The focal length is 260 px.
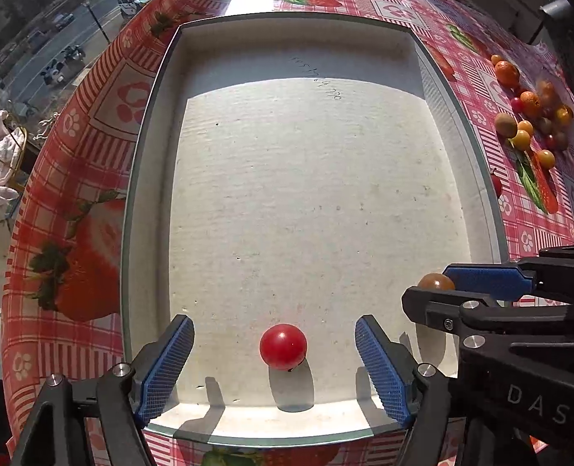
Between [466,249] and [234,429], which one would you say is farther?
[466,249]

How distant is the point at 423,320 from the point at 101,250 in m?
0.192

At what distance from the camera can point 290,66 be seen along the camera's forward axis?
176mm

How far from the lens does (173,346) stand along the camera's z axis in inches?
3.27

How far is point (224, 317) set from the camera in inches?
5.13

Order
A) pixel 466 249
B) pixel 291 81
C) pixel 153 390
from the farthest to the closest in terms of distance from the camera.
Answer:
1. pixel 291 81
2. pixel 466 249
3. pixel 153 390

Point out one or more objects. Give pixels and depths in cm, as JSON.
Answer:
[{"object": "red cherry tomato", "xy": [283, 346], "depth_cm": 10.9}, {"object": "white tray", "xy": [313, 37], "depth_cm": 18.0}, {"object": "brown-orange tomato", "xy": [436, 281], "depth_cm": 12.0}]

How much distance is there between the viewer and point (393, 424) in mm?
89

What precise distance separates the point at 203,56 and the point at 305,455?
31.5 cm

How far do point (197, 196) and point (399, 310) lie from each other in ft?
0.450

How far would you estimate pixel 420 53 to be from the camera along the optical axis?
0.161 meters

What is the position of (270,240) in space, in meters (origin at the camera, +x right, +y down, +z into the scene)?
(-0.009, 0.004, 0.141)

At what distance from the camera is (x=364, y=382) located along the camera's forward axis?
0.122m

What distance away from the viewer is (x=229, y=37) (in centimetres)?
17.3

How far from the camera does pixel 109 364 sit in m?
0.119

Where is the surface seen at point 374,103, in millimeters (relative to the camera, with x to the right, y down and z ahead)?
(67, -99, 169)

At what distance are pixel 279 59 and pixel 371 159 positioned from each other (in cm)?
11.7
